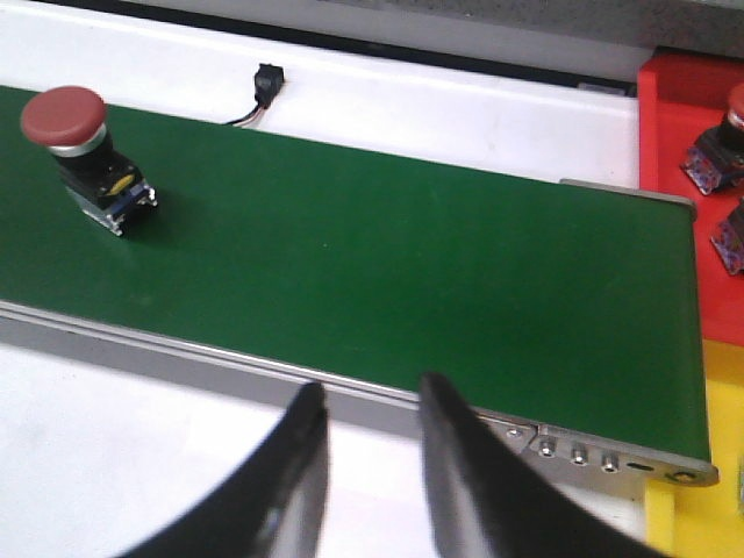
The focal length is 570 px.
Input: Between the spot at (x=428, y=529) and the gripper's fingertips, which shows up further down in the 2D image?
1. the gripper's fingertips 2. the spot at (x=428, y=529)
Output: 2.
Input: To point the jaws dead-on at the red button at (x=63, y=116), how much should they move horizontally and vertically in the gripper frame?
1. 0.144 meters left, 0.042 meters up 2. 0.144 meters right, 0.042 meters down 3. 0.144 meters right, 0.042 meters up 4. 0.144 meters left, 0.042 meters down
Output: 1.
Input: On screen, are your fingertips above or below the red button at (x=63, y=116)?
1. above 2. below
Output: 2.
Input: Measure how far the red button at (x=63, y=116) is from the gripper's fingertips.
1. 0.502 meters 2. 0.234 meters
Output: 2.
